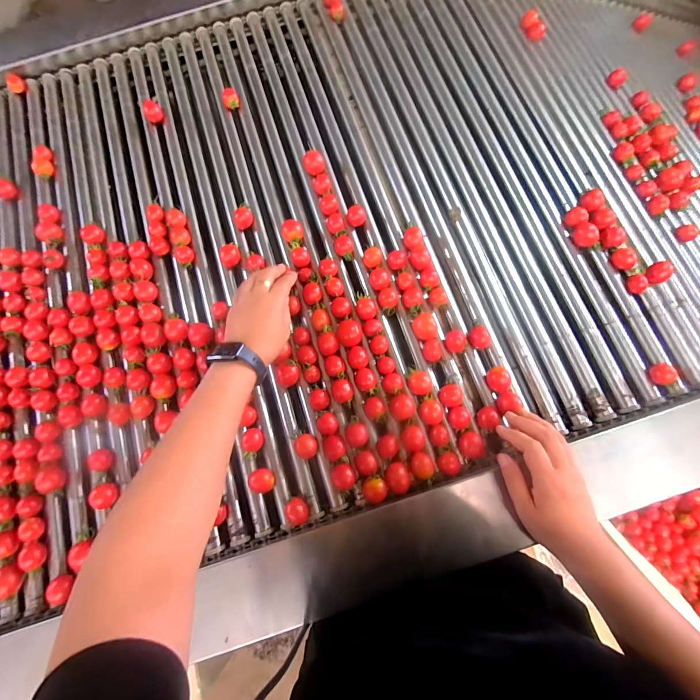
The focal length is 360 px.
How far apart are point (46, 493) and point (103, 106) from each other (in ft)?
1.995

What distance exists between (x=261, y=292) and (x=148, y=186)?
0.320 m

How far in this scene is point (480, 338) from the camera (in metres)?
0.456

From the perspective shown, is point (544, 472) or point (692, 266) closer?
point (544, 472)

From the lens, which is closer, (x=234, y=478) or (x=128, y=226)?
(x=234, y=478)

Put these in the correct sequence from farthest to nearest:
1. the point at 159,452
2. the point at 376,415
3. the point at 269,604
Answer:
the point at 269,604, the point at 376,415, the point at 159,452

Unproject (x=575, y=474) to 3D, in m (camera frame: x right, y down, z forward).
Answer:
(0.226, 0.124, 0.360)

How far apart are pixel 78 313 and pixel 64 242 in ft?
0.416

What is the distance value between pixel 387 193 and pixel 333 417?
1.127ft

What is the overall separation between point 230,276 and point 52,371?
0.872 feet

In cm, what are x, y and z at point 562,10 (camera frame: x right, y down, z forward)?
(42.1, -67.2, 71.2)

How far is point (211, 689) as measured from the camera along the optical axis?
401 mm

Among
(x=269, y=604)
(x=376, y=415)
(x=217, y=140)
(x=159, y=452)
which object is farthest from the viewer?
(x=217, y=140)

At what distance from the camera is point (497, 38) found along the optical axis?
593mm

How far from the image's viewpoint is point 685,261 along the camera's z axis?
531 millimetres

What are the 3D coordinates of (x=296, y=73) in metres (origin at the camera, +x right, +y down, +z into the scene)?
(-0.089, -0.460, 0.598)

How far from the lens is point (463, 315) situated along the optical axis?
48.4cm

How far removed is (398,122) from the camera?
1.866ft

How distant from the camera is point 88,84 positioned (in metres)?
0.615

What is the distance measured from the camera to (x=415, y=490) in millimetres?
434

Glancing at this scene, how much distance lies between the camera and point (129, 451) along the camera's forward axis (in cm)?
46.8

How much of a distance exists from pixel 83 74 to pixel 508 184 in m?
0.736

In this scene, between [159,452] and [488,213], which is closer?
[159,452]
